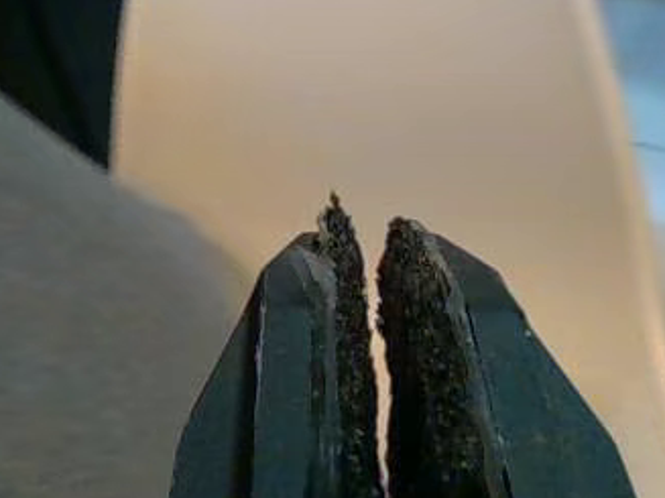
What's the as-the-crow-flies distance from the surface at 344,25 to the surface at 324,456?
36.7 centimeters

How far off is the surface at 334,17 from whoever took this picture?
41.2 centimeters

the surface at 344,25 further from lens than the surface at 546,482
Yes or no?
yes

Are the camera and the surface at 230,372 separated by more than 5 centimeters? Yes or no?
yes

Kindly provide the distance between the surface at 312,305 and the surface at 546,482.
2.4 centimeters

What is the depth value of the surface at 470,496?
7.3 centimeters

